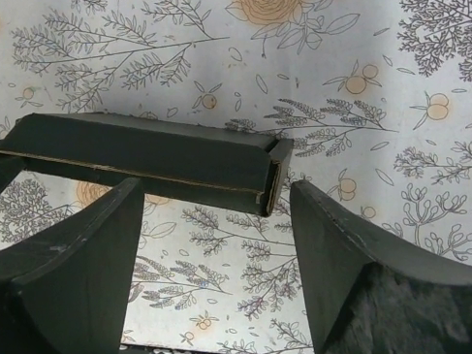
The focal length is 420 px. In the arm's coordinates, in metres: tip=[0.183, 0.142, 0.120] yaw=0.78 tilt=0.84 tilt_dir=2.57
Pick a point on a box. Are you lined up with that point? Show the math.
Box: pixel (212, 167)
Going straight down, the gripper lands at: (230, 179)
Error right in the image ≈ -0.009 m
Error up in the image ≈ 0.004 m
Image right, in the arm's axes = (cos(yaw), sin(yaw)) = (cos(0.78), sin(0.78)) = (0.711, 0.703)
Image up, in the arm's axes = (-sin(yaw), cos(yaw)) = (-0.703, 0.711)
Move = error right × image right + error up × image up = -0.009 × (0.711, 0.703) + 0.004 × (-0.703, 0.711) = (-0.009, -0.003) m
New position = tip + move = (0.183, 0.142) + (-0.009, -0.003) = (0.174, 0.139) m
Length of the move = √((-0.009)² + (-0.003)²) = 0.009 m
Lined up (within 0.02 m)? 0.009 < 0.02, so yes
